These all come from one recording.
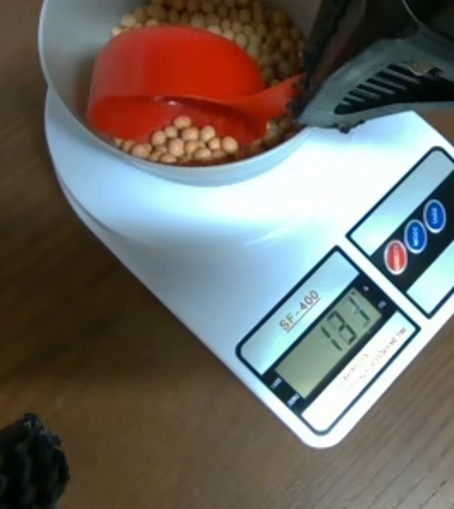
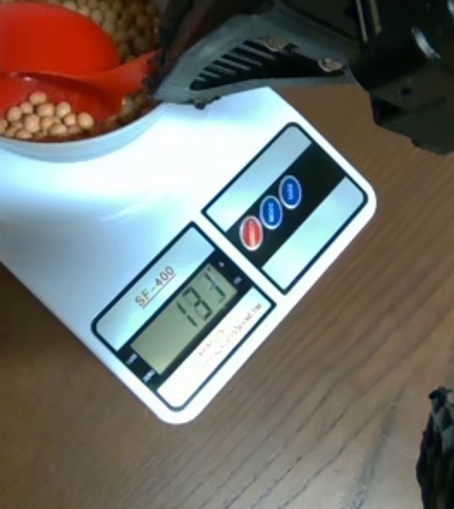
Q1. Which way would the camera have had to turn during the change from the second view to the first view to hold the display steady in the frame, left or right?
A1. Right.

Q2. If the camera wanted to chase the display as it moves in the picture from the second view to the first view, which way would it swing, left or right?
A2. Right.

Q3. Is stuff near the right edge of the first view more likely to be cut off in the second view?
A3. No.

